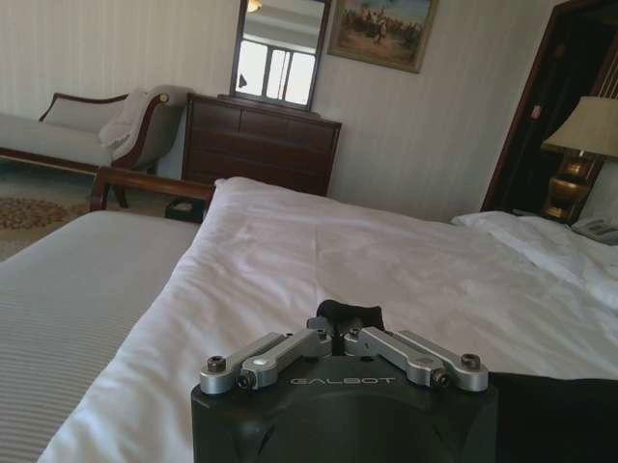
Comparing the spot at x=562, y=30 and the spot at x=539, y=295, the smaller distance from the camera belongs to the spot at x=539, y=295.
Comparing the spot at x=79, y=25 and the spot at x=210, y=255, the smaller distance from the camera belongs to the spot at x=210, y=255.
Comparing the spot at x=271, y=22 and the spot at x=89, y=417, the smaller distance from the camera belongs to the spot at x=89, y=417.
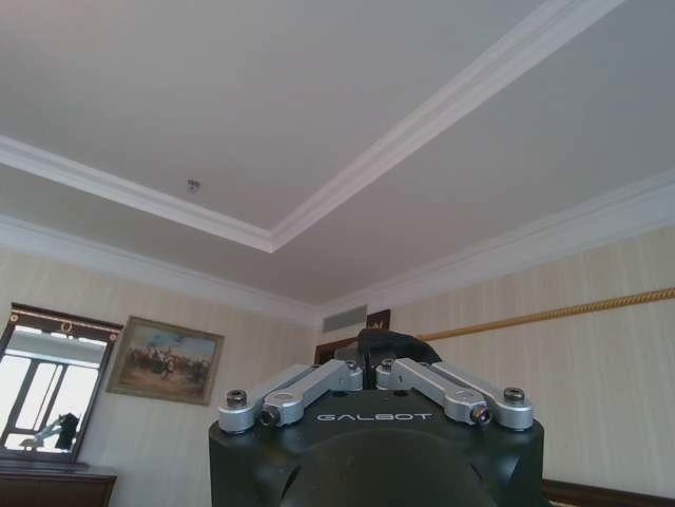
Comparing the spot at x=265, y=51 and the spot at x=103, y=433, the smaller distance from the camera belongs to the spot at x=265, y=51.
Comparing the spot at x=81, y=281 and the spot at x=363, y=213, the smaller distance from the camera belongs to the spot at x=363, y=213.
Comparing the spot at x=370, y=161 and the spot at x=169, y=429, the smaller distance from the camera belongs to the spot at x=370, y=161.
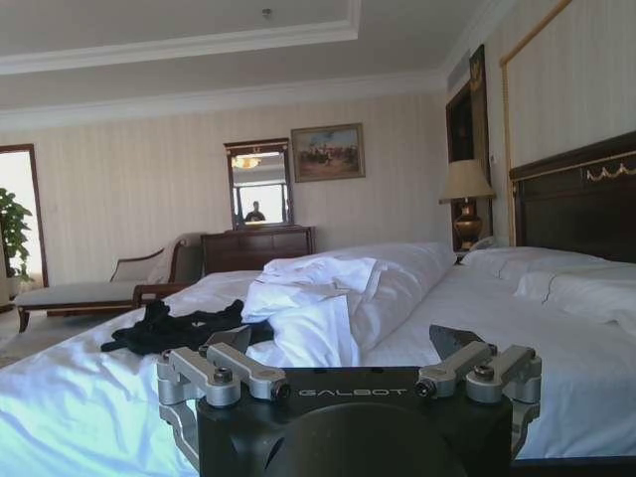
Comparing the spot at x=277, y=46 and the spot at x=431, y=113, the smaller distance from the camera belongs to the spot at x=277, y=46.
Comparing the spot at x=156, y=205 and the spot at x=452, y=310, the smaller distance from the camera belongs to the spot at x=452, y=310.
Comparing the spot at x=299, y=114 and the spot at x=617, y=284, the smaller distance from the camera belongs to the spot at x=617, y=284.
